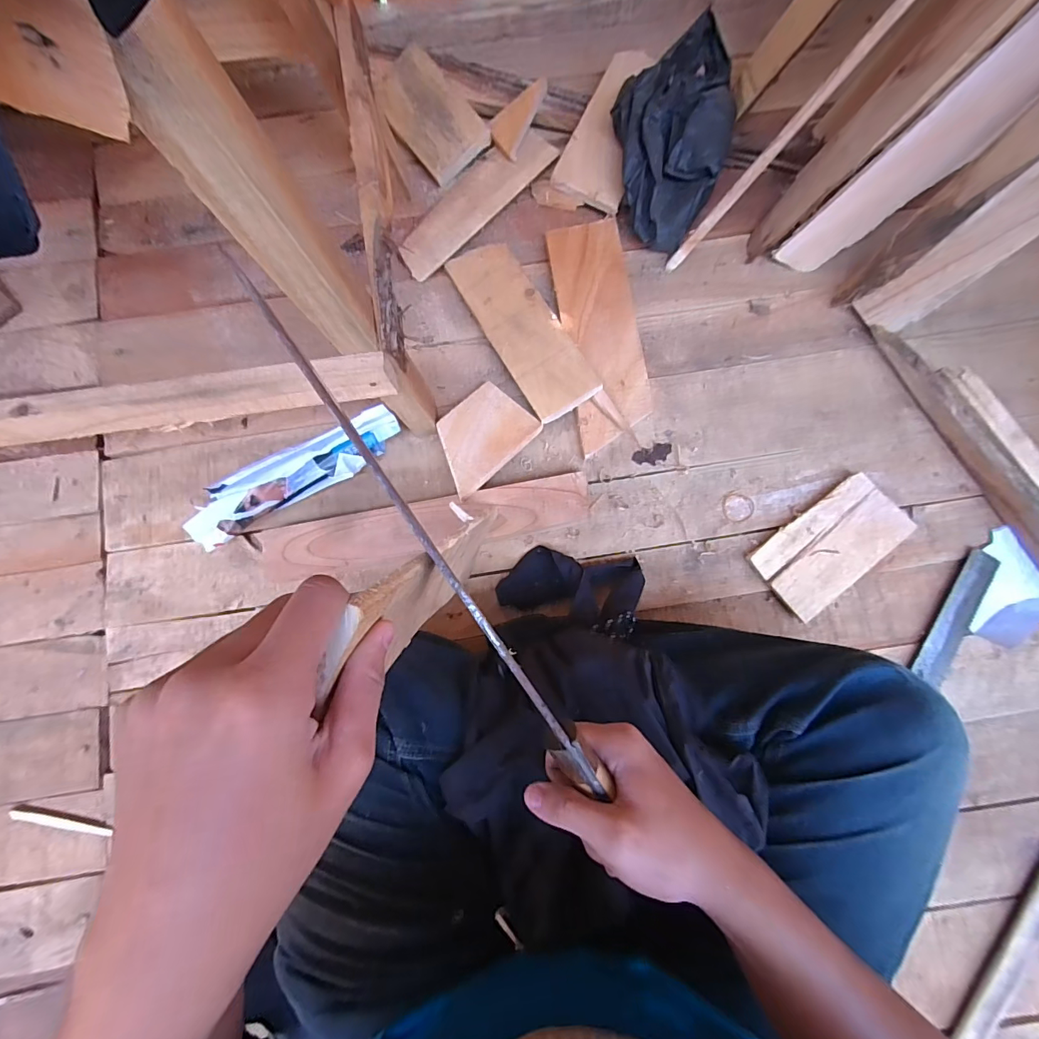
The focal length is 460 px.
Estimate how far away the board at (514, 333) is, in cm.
58.3
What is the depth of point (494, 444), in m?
0.563
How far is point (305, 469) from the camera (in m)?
0.527
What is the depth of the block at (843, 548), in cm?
55.9
